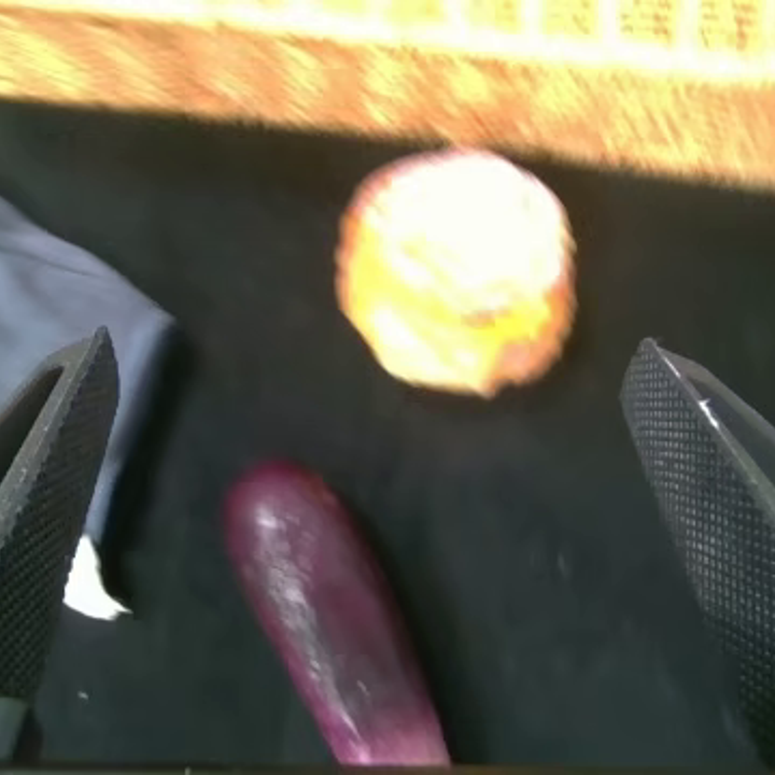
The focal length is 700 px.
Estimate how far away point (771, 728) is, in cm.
8.5
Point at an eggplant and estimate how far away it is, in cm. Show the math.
Location: (319, 599)
Edge pixels: (280, 654), (391, 593)
Span in pixels = sqrt((391 - 280)^2 + (654 - 593)^2) = 127 px
True span ≈ 4.0 cm
Depth = focal length * true span / span in pixels = 700 * 4.0 / 127 = 22.0 cm
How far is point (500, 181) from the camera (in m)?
0.209
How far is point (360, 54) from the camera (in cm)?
20.8
